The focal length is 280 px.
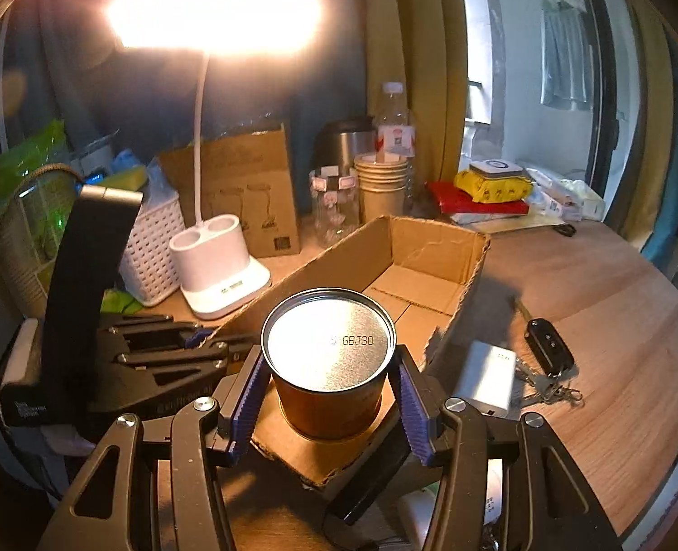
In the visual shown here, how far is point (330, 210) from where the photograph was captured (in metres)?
0.348

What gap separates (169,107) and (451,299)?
480mm

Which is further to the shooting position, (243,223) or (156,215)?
(243,223)

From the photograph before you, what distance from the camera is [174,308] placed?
0.296 metres

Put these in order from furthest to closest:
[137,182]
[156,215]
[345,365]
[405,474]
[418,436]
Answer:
1. [156,215]
2. [137,182]
3. [405,474]
4. [345,365]
5. [418,436]

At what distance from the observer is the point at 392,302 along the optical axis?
0.287 metres

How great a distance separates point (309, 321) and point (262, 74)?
38.0cm

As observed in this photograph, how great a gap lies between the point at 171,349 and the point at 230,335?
4.3 centimetres

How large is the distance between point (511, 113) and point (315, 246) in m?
2.315

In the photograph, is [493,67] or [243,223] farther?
[493,67]

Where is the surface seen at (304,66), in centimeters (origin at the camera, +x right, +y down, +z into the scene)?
(-4.8, -30.6, 32.5)

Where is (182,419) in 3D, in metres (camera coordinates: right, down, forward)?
(-0.045, 0.042, 0.065)

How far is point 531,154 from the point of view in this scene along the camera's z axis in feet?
6.109

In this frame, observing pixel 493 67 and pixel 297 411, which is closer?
pixel 297 411

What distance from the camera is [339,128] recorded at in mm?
365

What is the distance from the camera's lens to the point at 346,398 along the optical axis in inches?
3.68

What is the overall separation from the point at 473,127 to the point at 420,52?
6.472ft

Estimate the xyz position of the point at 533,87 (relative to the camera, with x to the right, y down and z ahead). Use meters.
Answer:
(1.612, -1.534, 1.470)

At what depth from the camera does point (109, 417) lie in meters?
0.066

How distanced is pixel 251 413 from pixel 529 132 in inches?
105.12

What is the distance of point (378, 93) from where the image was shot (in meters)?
0.370

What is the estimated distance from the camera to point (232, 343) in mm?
170

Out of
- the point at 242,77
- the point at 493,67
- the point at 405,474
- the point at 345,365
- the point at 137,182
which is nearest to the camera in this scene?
the point at 345,365
